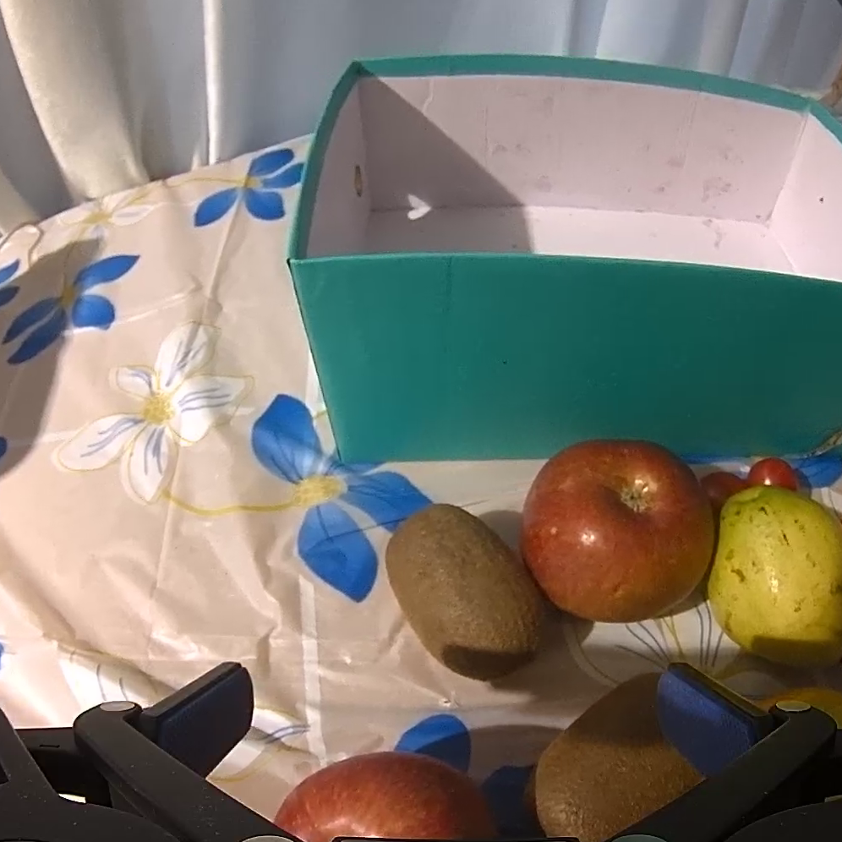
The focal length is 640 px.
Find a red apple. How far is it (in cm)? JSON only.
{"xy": [617, 519], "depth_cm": 19.5}
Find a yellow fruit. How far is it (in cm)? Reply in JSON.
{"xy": [786, 569], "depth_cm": 18.7}
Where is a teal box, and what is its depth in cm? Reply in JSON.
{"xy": [664, 306], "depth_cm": 19.3}
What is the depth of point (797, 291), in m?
0.182
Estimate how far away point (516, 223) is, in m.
0.363
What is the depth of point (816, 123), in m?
0.286
